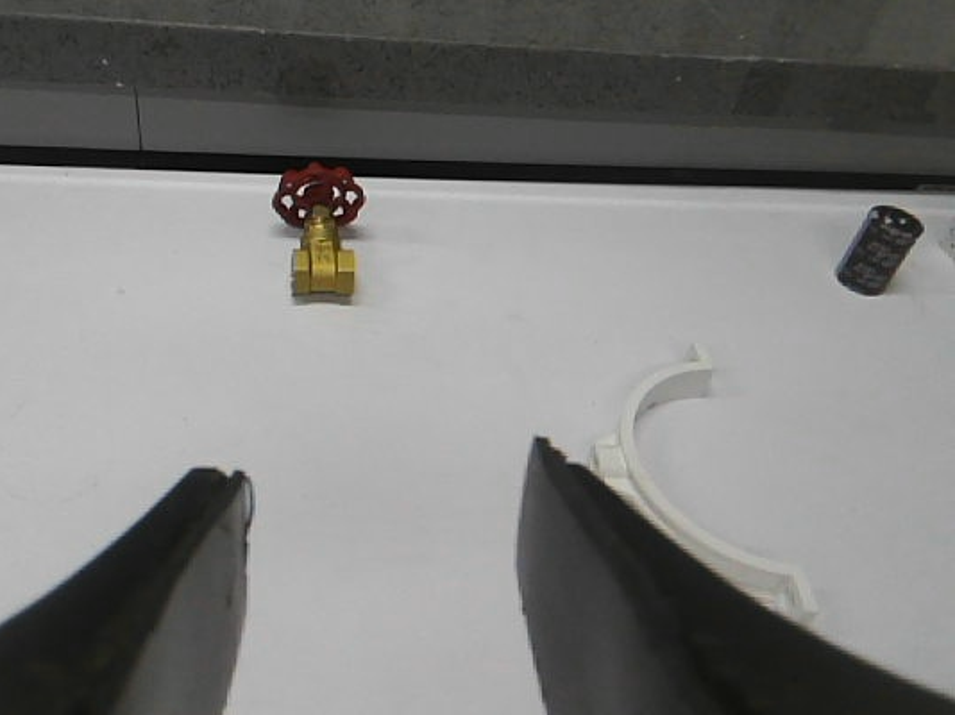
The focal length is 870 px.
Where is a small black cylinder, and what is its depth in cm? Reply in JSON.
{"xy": [889, 231], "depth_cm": 50.6}
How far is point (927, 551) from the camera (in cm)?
39.4
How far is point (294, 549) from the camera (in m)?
0.363
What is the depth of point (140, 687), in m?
0.075
